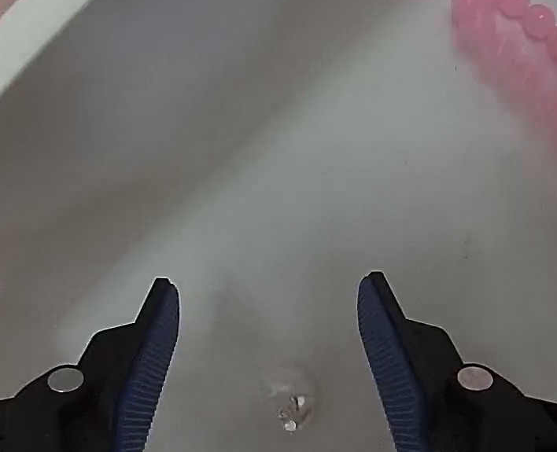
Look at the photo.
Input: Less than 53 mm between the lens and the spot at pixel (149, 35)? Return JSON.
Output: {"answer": false}
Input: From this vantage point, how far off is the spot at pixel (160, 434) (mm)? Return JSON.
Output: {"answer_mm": 160}
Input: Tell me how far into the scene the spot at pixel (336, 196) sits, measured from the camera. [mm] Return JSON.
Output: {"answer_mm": 155}
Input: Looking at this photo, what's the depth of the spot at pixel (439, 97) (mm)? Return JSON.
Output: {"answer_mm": 150}
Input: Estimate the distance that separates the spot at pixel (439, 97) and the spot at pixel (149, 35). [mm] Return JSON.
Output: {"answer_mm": 102}
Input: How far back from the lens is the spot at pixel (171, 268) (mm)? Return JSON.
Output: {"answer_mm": 163}
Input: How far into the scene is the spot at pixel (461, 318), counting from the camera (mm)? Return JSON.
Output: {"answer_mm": 145}
